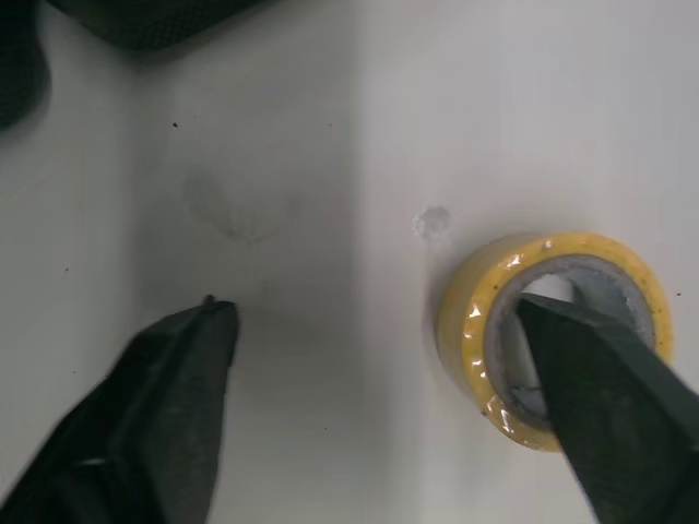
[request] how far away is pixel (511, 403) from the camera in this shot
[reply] 8.9 centimetres
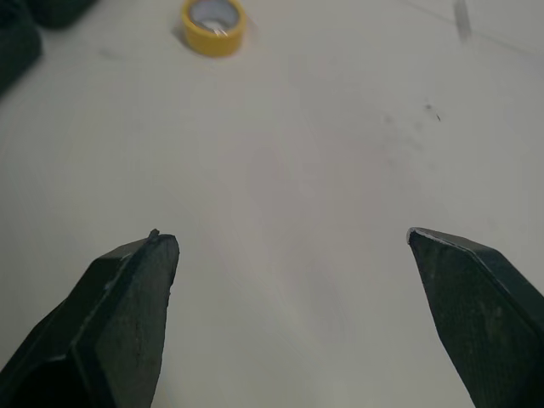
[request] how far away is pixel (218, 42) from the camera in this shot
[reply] 23.7 centimetres
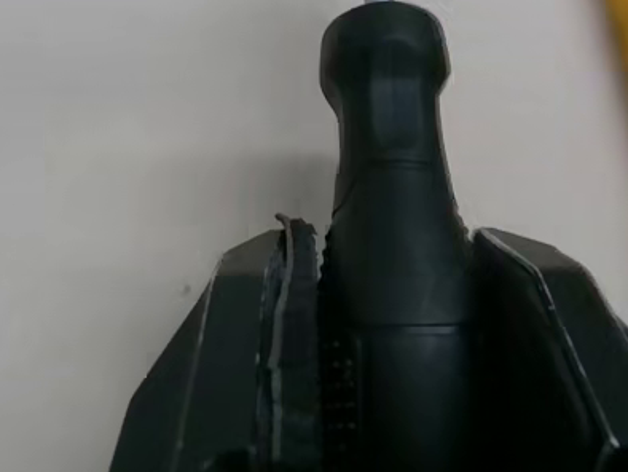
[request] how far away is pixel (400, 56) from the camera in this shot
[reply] 9.9 centimetres
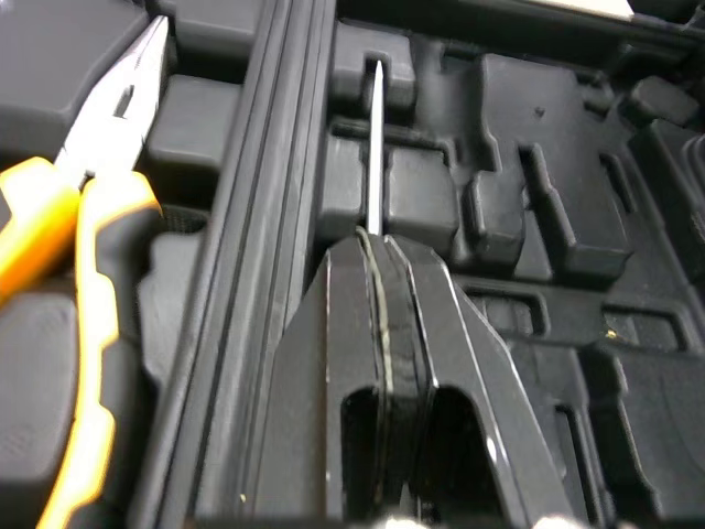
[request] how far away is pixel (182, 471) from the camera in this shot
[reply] 7.4 centimetres
